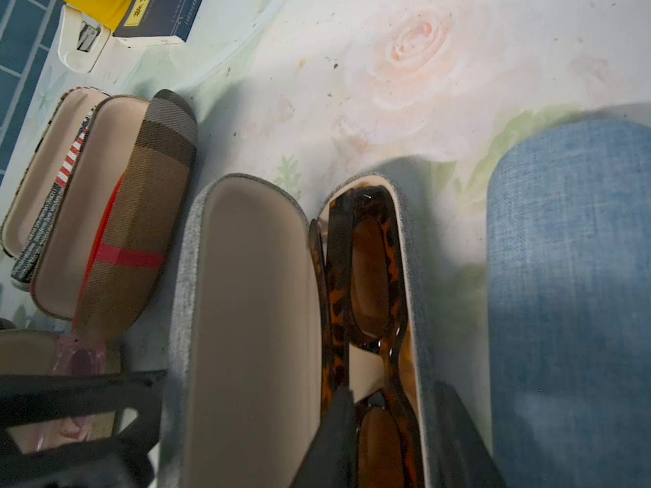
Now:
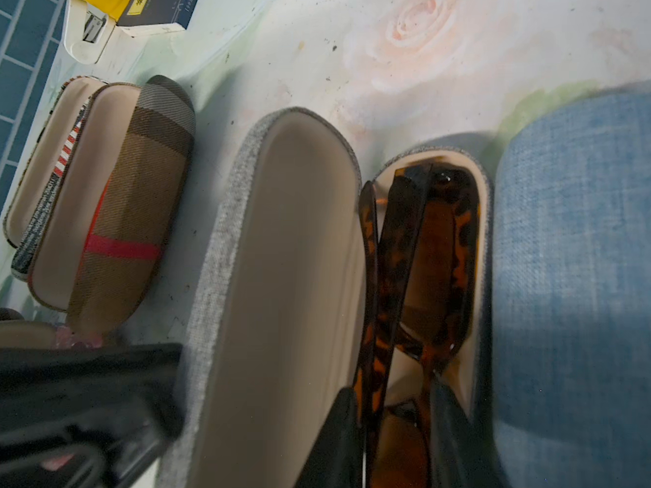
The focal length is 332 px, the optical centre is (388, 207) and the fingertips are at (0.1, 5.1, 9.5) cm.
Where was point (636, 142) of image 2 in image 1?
[605, 163]
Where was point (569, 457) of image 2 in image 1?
[558, 433]
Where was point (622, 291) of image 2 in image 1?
[597, 291]
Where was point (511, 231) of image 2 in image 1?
[502, 241]
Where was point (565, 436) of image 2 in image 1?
[553, 416]
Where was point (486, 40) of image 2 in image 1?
[478, 64]
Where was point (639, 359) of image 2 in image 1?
[612, 347]
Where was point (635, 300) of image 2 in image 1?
[607, 298]
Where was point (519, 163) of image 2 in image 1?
[507, 181]
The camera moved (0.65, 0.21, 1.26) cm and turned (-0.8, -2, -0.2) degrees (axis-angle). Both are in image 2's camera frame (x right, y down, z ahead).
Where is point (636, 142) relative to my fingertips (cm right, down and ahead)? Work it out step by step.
Match in image 1: (605, 163)
Lens distortion: small
Corrected for the turn = (605, 163) rotated by (0.8, 2, 0.2) degrees = (623, 158)
Parallax in y = 158 − 142 = 16 px
Pixels from centre = 158 − 207 = -49 px
Depth = (focal length × move down − pixels from centre × move ahead) ÷ parallax = (332 × 0.21 − (-49) × 1.26) ÷ 16 = (69.72 − (-61.74)) ÷ 16 = 131.46 ÷ 16 = 8.2 cm
Right of the camera = (x − centre x) × depth ÷ focal length = (636 − 388) × 8.2 ÷ 332 = 6.1 cm
Down from the camera = (y − centre y) × depth ÷ focal length = (142 − 207) × 8.2 ÷ 332 = -1.6 cm
From the fingertips = (right, down, depth) − fingertips = (6.1, -1.6, 8.2) − (0.1, 5.1, 9.5) = (6.0, -6.7, -1.3) cm
Between the fingers? no
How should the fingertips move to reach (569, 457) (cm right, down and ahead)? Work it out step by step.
Match in image 1: (558, 433)
Lens distortion: small
Corrected for the turn = (558, 433) rotated by (0.8, 2, 0.2) degrees = (570, 431)
Parallax in y = 431 − 457 = -26 px
Pixels from centre = 431 − 207 = 224 px
Depth = (focal length × move down − pixels from centre × move ahead) ÷ parallax = (332 × 0.21 − 224 × 1.26) ÷ (-26) = (69.72 − 282.24) ÷ (-26) = -212.52 ÷ (-26) = 8.2 cm
Right of the camera ≈ 4.5 cm
Down from the camera ≈ 5.7 cm
From the fingertips = (right, down, depth) − fingertips = (4.5, 5.7, 8.2) − (0.1, 5.1, 9.5) = (4.4, 0.6, -1.3) cm
Between the fingers? maybe
